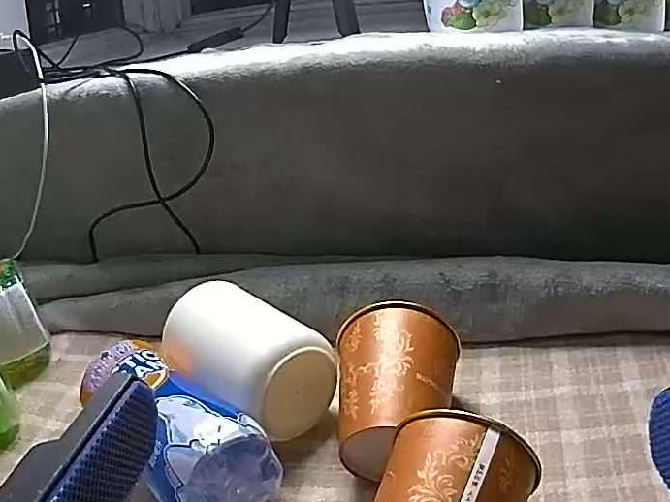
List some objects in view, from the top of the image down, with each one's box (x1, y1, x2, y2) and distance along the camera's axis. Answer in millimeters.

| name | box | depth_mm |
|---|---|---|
| white refill pouch | [161, 280, 337, 441] | 316 |
| brown paper cup | [335, 301, 461, 482] | 306 |

